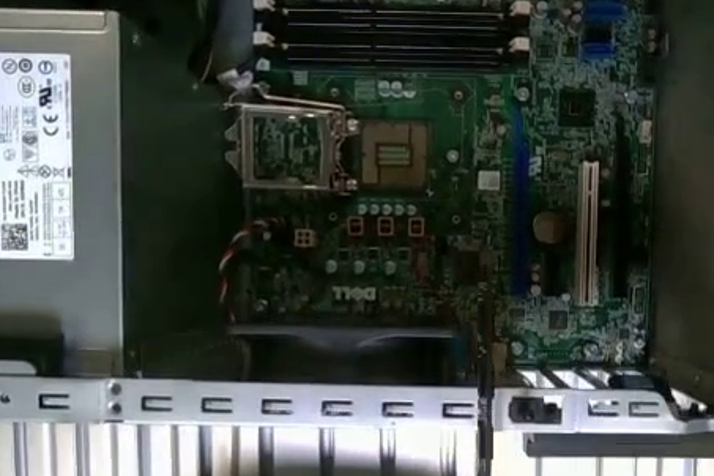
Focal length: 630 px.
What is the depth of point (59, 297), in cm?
23.9
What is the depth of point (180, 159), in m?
0.294
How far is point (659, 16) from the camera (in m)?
0.371
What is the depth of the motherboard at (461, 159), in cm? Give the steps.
Physical size: about 24.8 cm
Edges: (234, 150), (651, 168)
Size in pixels = sqrt((651 - 234)^2 + (168 - 150)^2) = 417 px
Depth = focal length * physical size / size in pixels = 630 * 24.8 / 417 = 37.5 cm
